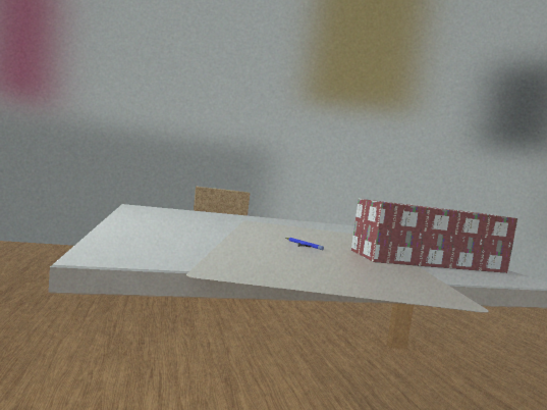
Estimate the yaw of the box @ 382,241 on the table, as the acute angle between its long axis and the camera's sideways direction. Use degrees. 11
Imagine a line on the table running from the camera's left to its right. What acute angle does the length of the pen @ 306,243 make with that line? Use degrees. 50
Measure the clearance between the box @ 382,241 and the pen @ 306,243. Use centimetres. 6
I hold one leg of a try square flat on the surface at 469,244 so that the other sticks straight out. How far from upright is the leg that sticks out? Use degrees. 90
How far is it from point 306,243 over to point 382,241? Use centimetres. 14
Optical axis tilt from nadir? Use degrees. 87
